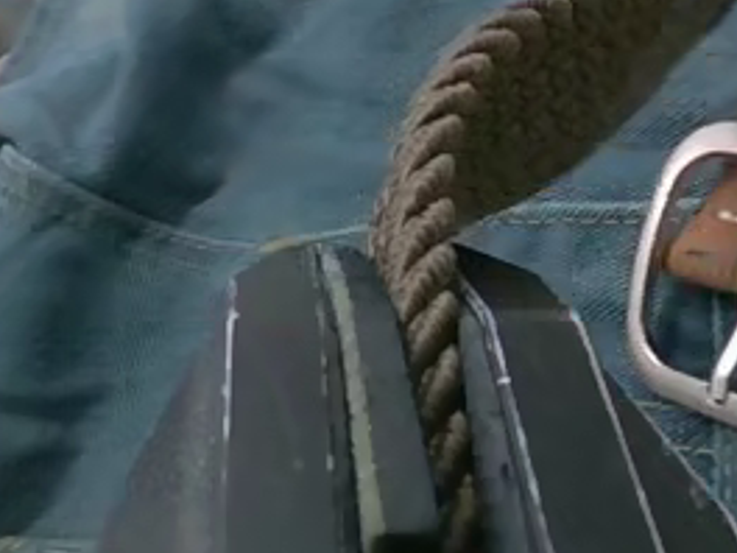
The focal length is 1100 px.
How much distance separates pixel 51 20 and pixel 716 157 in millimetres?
365

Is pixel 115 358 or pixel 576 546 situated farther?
pixel 115 358

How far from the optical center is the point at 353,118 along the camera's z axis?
0.28 m

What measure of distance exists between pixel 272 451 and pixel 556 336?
0.02m

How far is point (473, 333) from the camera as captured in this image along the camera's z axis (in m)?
0.07

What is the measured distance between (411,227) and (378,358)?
0.050 feet

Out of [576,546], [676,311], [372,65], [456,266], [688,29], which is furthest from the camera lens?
[372,65]

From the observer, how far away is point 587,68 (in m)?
0.10

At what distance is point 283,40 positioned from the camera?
31.5 centimetres

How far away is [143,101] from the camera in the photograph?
0.32 meters

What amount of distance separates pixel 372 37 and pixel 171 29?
0.235 feet

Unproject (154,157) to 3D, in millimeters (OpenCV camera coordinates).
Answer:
(-62, -34, 310)

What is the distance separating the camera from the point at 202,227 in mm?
299

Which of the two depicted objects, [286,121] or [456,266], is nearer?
[456,266]

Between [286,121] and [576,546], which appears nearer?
[576,546]

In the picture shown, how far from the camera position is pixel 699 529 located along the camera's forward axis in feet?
0.20

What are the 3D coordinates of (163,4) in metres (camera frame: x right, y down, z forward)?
(-0.063, -0.084, 0.333)

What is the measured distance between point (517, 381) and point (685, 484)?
0.01 m

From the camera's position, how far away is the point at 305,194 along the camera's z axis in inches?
10.90

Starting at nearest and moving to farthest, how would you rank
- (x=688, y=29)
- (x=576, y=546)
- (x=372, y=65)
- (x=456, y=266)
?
(x=576, y=546), (x=456, y=266), (x=688, y=29), (x=372, y=65)

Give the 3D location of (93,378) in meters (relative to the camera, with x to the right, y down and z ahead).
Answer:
(-0.076, 0.028, 0.296)

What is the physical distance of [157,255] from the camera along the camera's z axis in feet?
0.99
